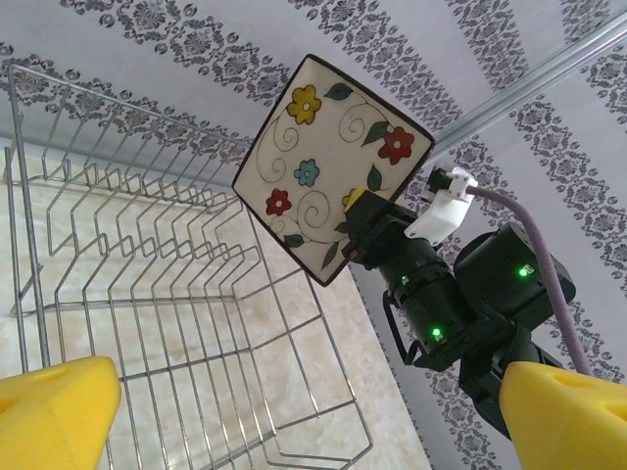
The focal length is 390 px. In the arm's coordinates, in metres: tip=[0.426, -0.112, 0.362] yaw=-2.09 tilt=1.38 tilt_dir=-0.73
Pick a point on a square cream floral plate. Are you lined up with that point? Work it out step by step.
Square cream floral plate: at (328, 162)
Spot straight below the gripper: below the picture
Error right in the picture ≈ 0.133 m
Error up in the picture ≈ 0.363 m
Picture right, in the arm's axes = (cos(yaw), sin(yaw)) = (cos(-2.09), sin(-2.09)) = (-0.496, -0.868)
Picture up, in the arm's axes = (-sin(yaw), cos(yaw)) = (0.868, -0.496)
Move = error right × picture right + error up × picture up = 0.133 × (-0.496, -0.868) + 0.363 × (0.868, -0.496) = (0.249, -0.295) m
New position = tip + move = (0.426, -0.112) + (0.249, -0.295) = (0.675, -0.407) m
Length of the move = √(0.249² + (-0.295)²) = 0.386 m
Lined up (within 0.02 m)? 0.386 ≥ 0.02, so no
